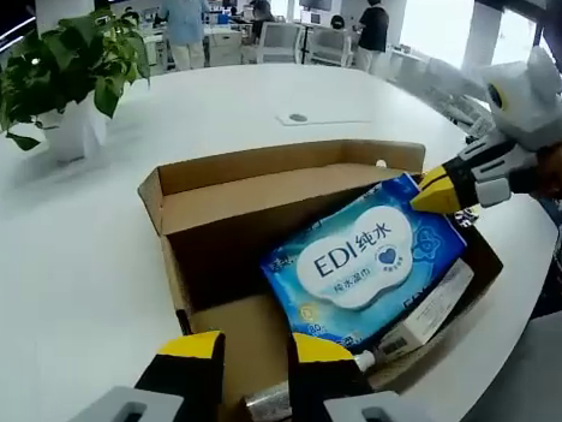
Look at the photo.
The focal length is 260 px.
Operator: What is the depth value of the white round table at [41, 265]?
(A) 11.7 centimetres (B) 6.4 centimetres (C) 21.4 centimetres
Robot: (C) 21.4 centimetres
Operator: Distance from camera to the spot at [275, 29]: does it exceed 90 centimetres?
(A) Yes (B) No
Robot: (A) Yes
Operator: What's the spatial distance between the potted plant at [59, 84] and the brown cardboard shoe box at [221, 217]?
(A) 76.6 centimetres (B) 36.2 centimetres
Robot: (B) 36.2 centimetres
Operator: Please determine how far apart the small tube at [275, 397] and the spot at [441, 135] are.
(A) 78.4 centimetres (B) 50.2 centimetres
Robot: (A) 78.4 centimetres
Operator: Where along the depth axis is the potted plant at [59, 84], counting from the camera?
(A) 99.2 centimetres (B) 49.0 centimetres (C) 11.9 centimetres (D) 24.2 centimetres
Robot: (D) 24.2 centimetres
